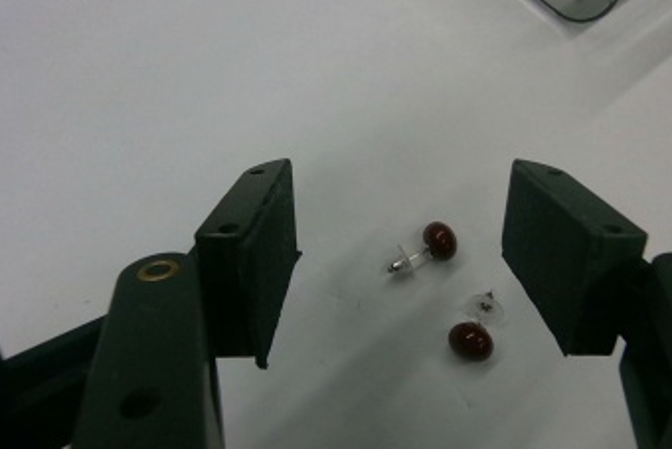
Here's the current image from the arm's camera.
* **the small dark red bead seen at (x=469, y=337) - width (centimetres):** 1
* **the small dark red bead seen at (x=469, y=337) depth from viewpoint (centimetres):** 11
